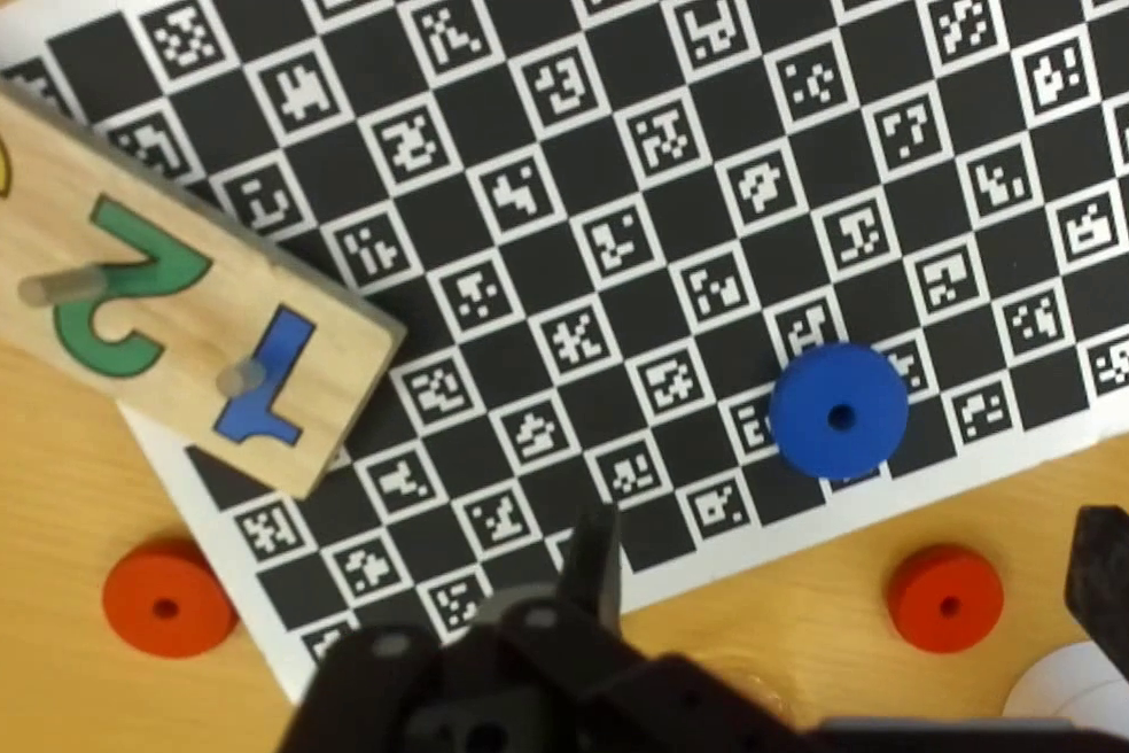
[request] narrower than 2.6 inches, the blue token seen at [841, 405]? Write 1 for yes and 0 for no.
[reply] 1
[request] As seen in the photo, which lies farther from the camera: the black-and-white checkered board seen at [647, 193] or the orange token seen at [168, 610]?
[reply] orange token
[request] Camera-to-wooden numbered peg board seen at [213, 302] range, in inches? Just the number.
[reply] 8
